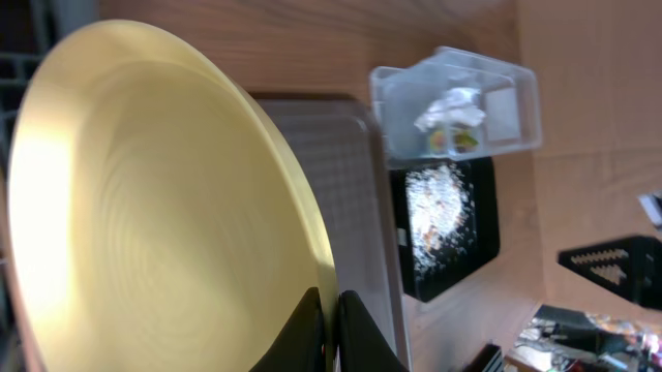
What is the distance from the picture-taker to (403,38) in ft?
1.64

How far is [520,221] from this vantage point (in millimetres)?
795

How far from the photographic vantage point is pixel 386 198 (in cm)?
44.1

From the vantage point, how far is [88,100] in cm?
15.6

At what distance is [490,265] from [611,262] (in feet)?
1.15

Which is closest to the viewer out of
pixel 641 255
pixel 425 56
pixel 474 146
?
pixel 641 255

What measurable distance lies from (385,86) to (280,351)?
0.44 m

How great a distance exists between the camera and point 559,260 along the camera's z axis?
15.03 inches

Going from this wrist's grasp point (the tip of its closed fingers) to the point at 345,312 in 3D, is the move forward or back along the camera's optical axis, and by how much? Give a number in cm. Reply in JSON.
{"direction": "back", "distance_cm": 1.8}

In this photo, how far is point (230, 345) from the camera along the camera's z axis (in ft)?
0.48

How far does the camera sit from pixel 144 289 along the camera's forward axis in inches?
6.77

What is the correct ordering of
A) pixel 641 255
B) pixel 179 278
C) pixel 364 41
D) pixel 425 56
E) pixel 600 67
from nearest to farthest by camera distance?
pixel 179 278
pixel 641 255
pixel 364 41
pixel 425 56
pixel 600 67

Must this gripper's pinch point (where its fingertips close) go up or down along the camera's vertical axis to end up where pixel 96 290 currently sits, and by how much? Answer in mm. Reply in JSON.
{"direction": "down", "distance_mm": 23}

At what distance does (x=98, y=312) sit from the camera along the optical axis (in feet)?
0.59

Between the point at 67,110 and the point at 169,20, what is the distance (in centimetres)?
16.0

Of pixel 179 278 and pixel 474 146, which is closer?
pixel 179 278

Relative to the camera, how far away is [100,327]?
0.18 meters

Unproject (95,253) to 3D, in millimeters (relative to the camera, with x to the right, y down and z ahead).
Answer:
(-128, 36, 179)

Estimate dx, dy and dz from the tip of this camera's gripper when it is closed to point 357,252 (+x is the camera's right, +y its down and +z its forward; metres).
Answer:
(0.030, 0.048, 0.320)

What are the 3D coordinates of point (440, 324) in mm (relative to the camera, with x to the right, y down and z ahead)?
(174, 227, 549)

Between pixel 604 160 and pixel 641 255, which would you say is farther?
pixel 604 160

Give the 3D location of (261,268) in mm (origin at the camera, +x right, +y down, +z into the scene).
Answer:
(-28, 32, 131)

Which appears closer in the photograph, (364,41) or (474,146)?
(364,41)

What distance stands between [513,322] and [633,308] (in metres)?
0.29

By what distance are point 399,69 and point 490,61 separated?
0.13 meters

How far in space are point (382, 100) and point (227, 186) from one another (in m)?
0.35

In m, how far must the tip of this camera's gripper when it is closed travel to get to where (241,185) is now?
0.06
